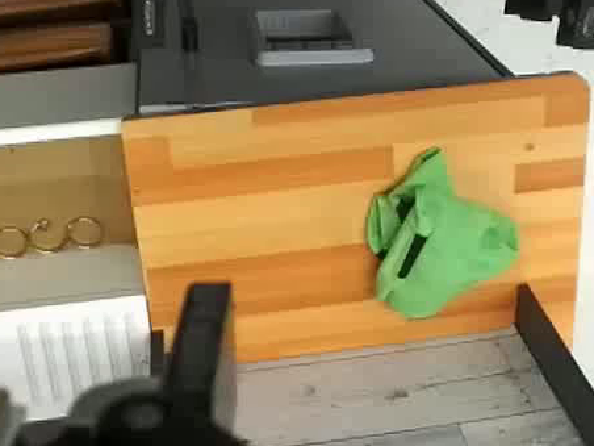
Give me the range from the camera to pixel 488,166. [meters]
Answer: 0.814 m
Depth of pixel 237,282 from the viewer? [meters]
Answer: 0.847 m
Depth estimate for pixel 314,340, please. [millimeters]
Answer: 883 mm
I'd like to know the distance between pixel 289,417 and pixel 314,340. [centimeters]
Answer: 9.2 cm
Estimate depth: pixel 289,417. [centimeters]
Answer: 81.5 cm
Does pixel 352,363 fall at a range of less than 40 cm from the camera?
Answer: Nope
